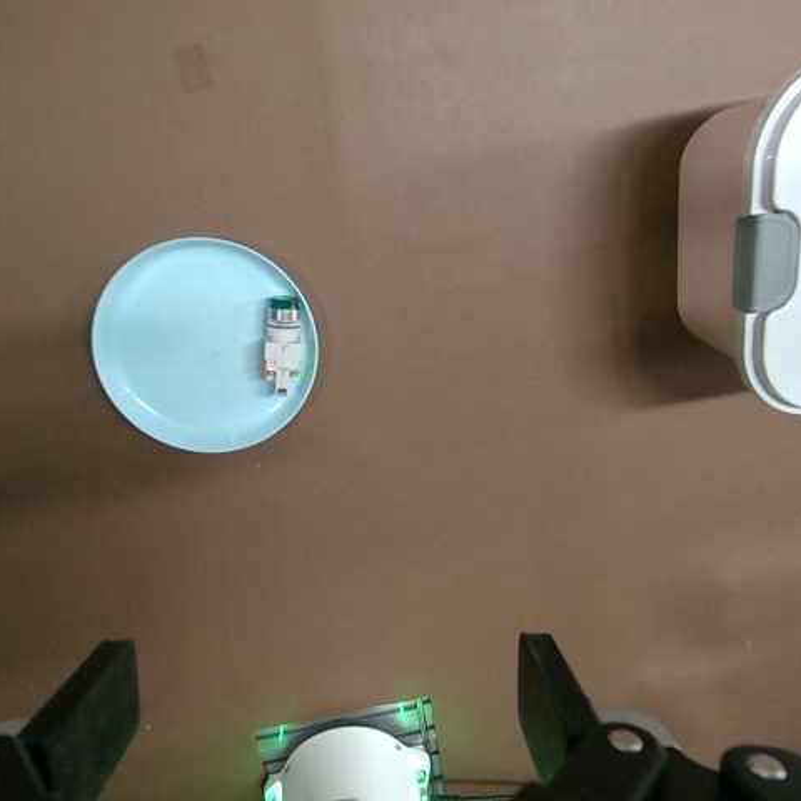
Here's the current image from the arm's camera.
Operator: How far should the hand move laterally to line up with the blue plate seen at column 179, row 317? [mm] Use signs: + is right.
Robot: -152
Operator: Would the gripper still be short of the blue plate after advancing 200 millimeters in the direction it points?
Robot: Yes.
Operator: Homework: in the wrist camera image, how far above or below the gripper axis is the blue plate? [mm] Count up as positive.
Robot: 104
